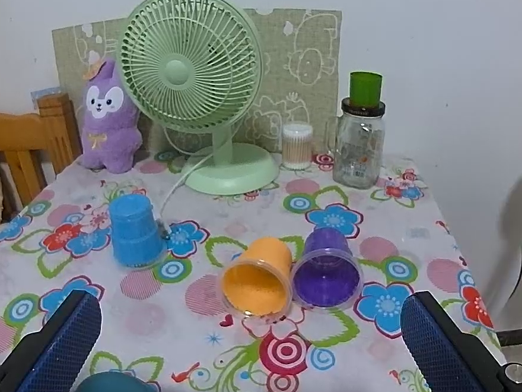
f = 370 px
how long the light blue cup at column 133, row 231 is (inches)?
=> 3.6 in
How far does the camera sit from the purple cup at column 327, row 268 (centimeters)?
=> 42.8 cm
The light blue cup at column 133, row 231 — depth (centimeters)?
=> 42.0 cm
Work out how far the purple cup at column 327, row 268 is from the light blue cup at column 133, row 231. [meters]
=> 0.238 m
